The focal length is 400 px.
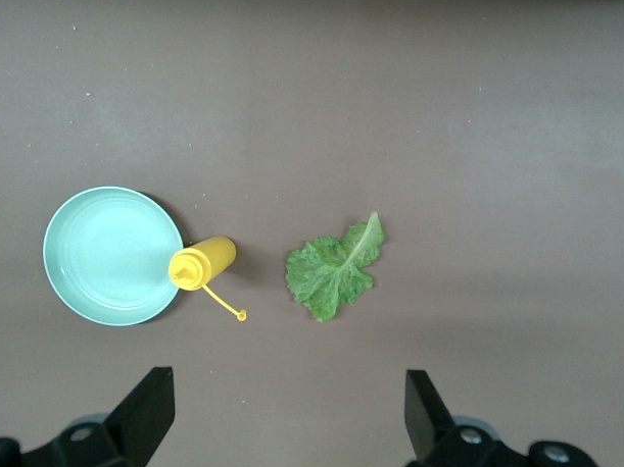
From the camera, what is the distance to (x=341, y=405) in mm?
601

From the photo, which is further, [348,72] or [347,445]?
[347,445]

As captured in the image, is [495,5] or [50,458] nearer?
[50,458]

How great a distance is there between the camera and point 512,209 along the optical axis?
56.0cm

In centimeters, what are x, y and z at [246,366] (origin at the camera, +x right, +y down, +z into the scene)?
(-9.9, 20.1, 59.7)

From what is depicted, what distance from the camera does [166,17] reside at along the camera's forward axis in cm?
53.7

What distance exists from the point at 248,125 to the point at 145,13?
0.667 feet

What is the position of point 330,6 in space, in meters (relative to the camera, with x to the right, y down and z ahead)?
(0.025, -0.307, 0.532)

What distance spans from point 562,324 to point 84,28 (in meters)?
0.80

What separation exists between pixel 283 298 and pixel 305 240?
3.65 inches

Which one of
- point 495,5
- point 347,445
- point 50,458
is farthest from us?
point 347,445

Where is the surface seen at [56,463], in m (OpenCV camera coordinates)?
(-0.062, 0.056, 0.096)

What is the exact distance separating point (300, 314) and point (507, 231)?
0.32m

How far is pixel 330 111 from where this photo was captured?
21.59 inches

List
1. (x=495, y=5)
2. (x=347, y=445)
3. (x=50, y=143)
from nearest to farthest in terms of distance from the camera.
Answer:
(x=495, y=5) → (x=50, y=143) → (x=347, y=445)

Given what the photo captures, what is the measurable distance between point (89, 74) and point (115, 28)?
0.242 ft

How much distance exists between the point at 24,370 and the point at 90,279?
0.608ft

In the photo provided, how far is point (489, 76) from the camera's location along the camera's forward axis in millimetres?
539

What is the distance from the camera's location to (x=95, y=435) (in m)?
0.11

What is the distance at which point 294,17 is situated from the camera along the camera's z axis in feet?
1.75

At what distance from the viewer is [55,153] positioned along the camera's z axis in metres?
0.56

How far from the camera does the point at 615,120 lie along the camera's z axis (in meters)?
0.54

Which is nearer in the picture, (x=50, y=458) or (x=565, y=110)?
(x=50, y=458)
